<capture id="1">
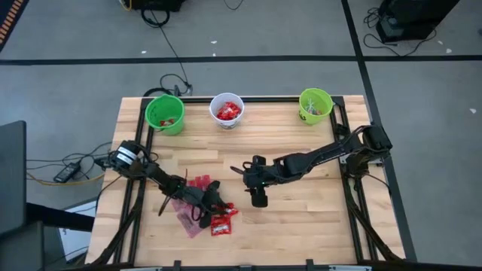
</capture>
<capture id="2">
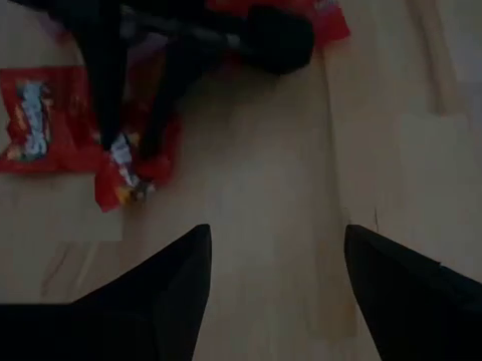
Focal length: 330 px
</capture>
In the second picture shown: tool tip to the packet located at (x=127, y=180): 124 millimetres
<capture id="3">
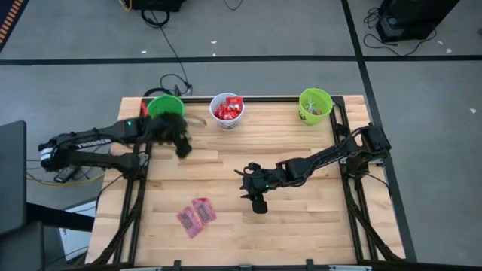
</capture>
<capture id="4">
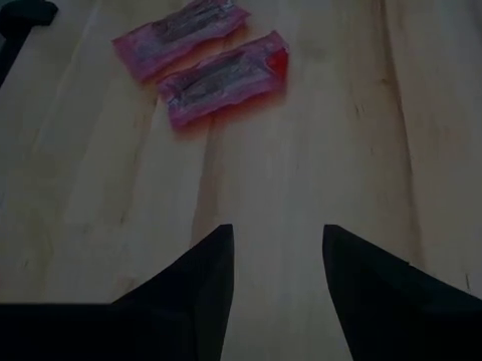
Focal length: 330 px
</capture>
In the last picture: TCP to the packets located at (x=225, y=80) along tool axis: 167 millimetres
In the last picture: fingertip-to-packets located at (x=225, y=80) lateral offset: 30 millimetres left
